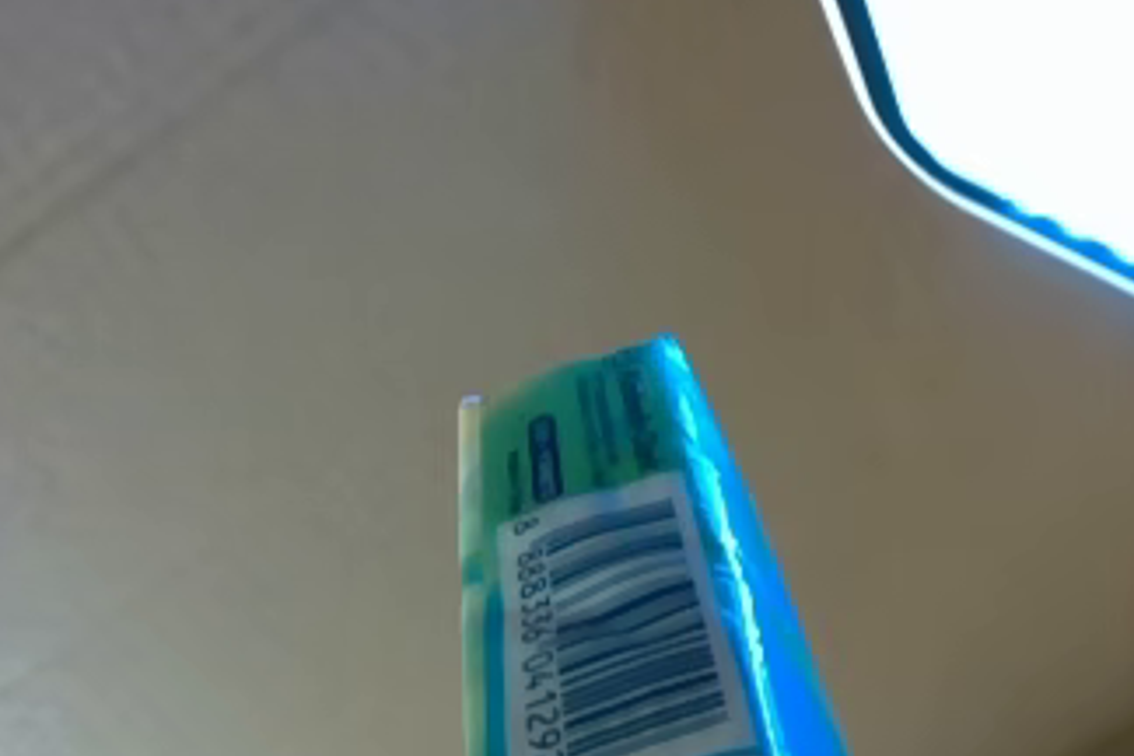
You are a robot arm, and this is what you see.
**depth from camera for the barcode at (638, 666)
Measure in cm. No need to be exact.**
8 cm

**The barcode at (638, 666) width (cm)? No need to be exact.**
1 cm

